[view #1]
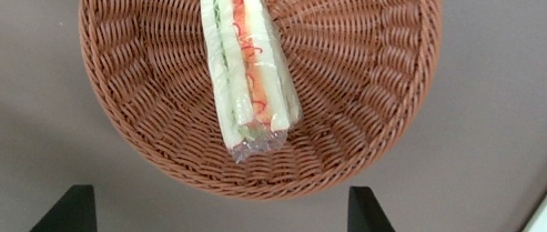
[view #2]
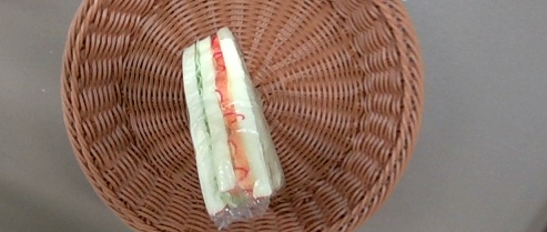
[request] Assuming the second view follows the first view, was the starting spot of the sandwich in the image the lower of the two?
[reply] no
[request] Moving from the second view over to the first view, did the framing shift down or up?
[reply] down
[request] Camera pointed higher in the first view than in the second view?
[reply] no
